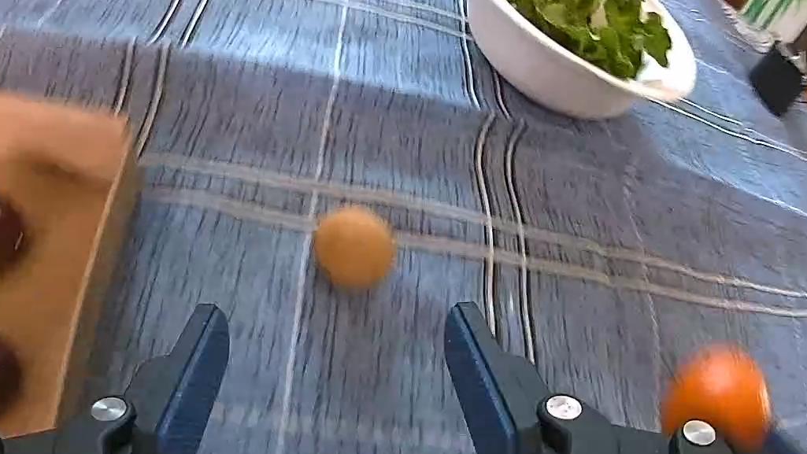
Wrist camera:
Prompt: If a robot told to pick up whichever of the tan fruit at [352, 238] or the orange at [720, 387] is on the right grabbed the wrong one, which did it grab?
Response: the tan fruit

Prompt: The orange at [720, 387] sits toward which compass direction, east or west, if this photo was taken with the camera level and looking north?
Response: east

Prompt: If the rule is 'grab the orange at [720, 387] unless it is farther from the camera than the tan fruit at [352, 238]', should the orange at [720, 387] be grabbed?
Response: yes

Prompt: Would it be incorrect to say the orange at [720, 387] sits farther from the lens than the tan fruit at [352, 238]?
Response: yes

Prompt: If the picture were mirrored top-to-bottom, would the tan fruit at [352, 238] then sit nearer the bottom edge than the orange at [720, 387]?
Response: yes

